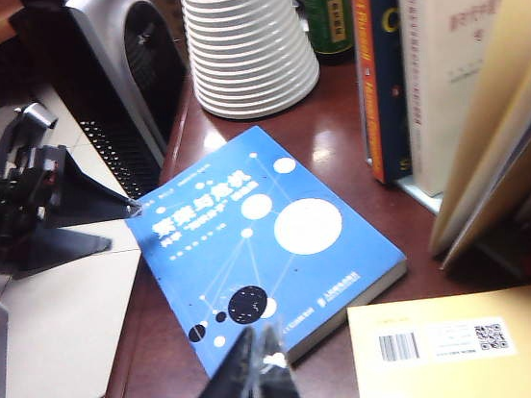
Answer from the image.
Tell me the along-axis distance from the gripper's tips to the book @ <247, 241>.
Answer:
Around 23.7 cm.
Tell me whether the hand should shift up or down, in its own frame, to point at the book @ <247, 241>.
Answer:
Down.
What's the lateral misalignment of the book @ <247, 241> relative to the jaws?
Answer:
Left by 3.9 cm.
